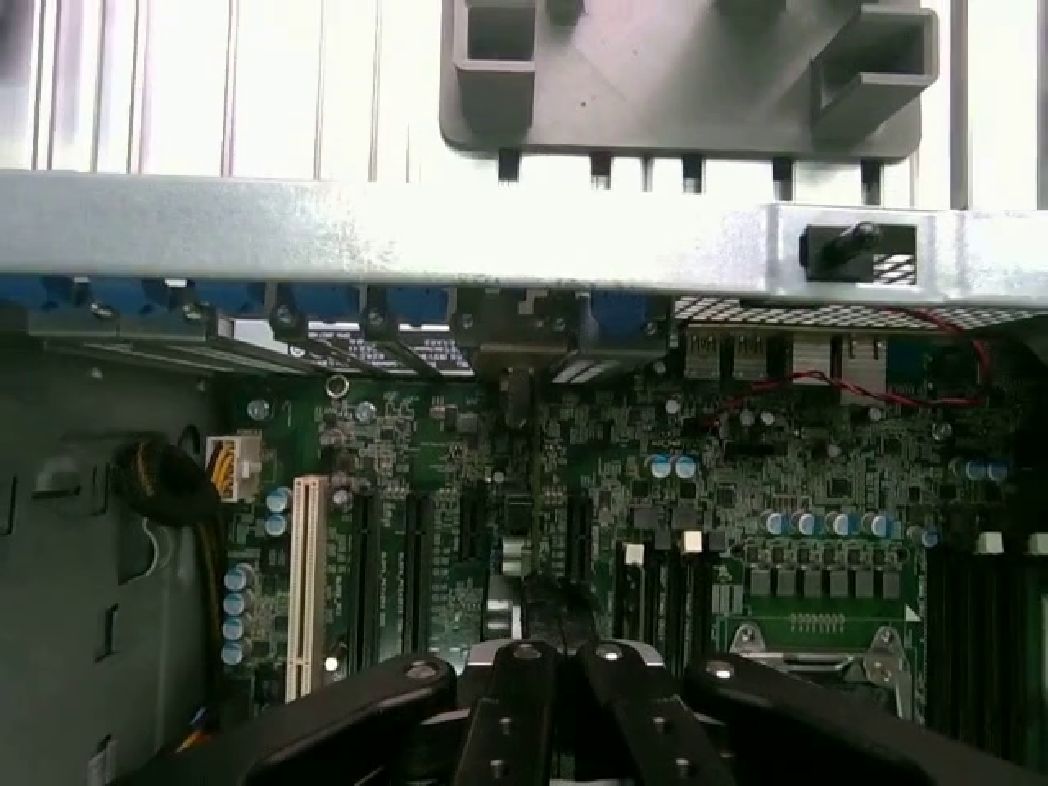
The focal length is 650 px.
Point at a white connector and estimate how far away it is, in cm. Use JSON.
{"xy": [238, 483], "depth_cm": 22.7}
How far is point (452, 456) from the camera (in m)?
0.250
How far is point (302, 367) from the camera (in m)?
0.220
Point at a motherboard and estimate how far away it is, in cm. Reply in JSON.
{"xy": [765, 528], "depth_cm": 24.8}
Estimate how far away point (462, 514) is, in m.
0.247
